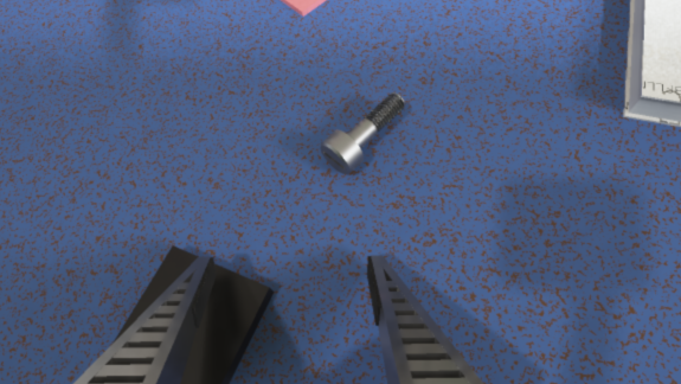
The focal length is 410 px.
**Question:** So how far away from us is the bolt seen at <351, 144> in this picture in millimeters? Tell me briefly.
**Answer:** The bolt seen at <351, 144> sits 179mm from the camera.

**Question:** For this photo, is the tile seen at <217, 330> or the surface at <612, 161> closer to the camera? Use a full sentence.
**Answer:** Of the two, the tile seen at <217, 330> and the surface at <612, 161>, the one nearest the camera is the tile seen at <217, 330>.

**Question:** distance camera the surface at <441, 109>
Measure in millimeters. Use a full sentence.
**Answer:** The camera sees the surface at <441, 109> at a depth of 205mm.

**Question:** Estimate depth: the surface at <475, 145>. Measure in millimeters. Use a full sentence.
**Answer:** Along the camera's viewing axis, the surface at <475, 145> is 193mm out.

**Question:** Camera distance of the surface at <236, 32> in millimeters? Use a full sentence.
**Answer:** The distance from the camera to the surface at <236, 32> comes out to 244mm.

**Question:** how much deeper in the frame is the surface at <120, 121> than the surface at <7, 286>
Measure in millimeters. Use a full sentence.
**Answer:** The surface at <120, 121> sits deeper in the scene than the surface at <7, 286>, by 39mm.

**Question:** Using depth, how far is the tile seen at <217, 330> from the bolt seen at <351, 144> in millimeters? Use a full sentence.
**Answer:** Taking depth into account, the tile seen at <217, 330> and the bolt seen at <351, 144> are 94mm apart.

